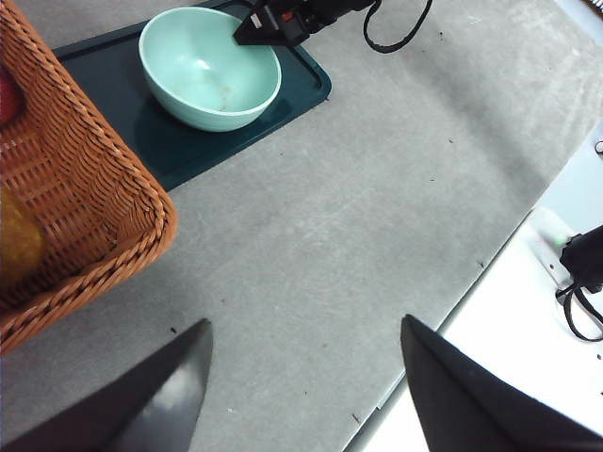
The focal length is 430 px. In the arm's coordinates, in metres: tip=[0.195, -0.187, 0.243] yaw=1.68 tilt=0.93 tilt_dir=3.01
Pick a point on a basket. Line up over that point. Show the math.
Basket: pixel (104, 212)
Going straight down, the gripper lands at: (216, 421)
Error right in the picture: about -0.101 m
Error up in the picture: about 0.138 m
Picture right, in the arm's axes = (cos(yaw), sin(yaw)) = (cos(1.68), sin(1.68)) = (-0.109, 0.994)
Picture up, in the arm's axes = (-sin(yaw), cos(yaw)) = (-0.994, -0.109)
Move = error right * picture right + error up * picture up = -0.101 * (-0.109, 0.994) + 0.138 * (-0.994, -0.109) = (-0.126, -0.115) m
New position = tip + move = (0.195, -0.187) + (-0.126, -0.115) = (0.069, -0.302) m
Distance to move = sqrt((-0.126)^2 + (-0.115)^2) = 0.171 m
Lined up before the move (within 0.02 m)? 0.171 >= 0.02, so no
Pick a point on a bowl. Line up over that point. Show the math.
Bowl: pixel (217, 84)
Going straight down, the gripper lands at: (216, 421)
Error right in the picture: about -0.033 m
Error up in the picture: about 0.306 m
Picture right, in the arm's axes = (cos(yaw), sin(yaw)) = (cos(1.68), sin(1.68)) = (-0.109, 0.994)
Picture up, in the arm's axes = (-sin(yaw), cos(yaw)) = (-0.994, -0.109)
Move = error right * picture right + error up * picture up = -0.033 * (-0.109, 0.994) + 0.306 * (-0.994, -0.109) = (-0.301, -0.066) m
New position = tip + move = (0.195, -0.187) + (-0.301, -0.066) = (-0.106, -0.253) m
Distance to move = sqrt((-0.301)^2 + (-0.066)^2) = 0.308 m
Lined up before the move (within 0.02 m)? 0.308 >= 0.02, so no
